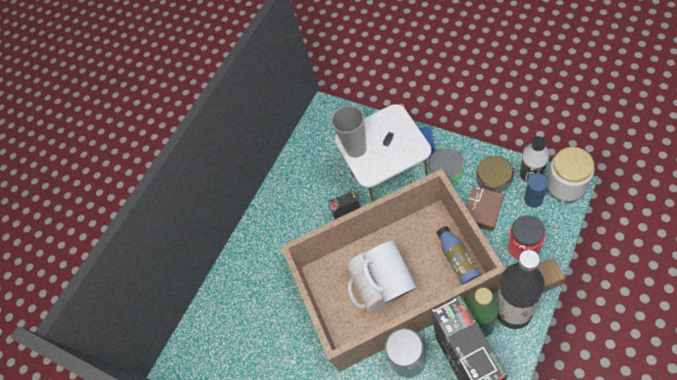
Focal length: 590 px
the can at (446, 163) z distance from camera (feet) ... 4.4
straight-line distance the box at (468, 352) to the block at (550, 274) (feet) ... 1.0
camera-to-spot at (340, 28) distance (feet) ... 8.3
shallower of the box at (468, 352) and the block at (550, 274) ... box
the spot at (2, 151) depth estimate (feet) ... 8.3
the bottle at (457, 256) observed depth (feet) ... 4.0
